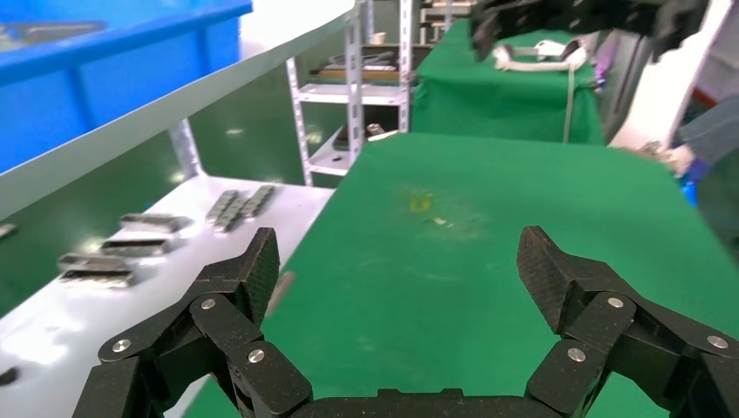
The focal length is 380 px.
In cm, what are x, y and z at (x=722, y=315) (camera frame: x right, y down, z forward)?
(38.8, 11.3, 41.4)

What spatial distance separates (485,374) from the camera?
0.370m

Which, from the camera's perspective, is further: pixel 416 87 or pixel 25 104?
pixel 416 87

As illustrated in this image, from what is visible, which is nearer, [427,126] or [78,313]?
[78,313]

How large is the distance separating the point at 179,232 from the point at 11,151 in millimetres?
558

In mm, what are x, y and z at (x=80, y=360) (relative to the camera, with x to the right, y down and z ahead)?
(-388, 198, 503)

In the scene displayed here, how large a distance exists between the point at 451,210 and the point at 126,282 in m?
0.532

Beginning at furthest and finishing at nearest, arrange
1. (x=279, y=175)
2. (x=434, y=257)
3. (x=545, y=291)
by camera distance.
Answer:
(x=279, y=175), (x=434, y=257), (x=545, y=291)

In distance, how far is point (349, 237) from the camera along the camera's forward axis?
0.547 metres

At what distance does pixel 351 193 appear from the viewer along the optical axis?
2.091ft

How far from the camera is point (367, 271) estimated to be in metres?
0.490

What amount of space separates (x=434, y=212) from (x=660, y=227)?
321 mm

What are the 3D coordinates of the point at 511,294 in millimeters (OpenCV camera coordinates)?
(167, 97, 450)

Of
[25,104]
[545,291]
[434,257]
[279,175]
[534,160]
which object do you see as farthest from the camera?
[279,175]

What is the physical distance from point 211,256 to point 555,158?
25.84 inches

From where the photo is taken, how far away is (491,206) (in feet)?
1.957

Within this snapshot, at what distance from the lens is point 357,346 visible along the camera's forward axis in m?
0.401

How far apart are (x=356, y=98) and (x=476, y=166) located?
25.8 cm

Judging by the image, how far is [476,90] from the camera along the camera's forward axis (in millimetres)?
1200

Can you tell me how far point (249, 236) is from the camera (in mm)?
714

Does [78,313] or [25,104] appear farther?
[78,313]

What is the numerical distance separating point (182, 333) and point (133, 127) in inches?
8.31

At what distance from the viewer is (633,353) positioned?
10.0 cm
